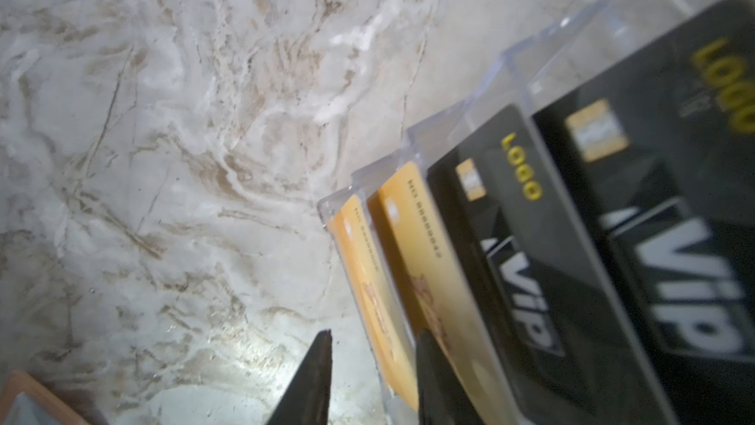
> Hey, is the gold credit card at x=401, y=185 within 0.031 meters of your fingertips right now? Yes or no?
no
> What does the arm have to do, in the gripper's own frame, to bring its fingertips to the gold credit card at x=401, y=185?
right by 0.009 meters, up by 0.041 meters, forward by 0.028 meters
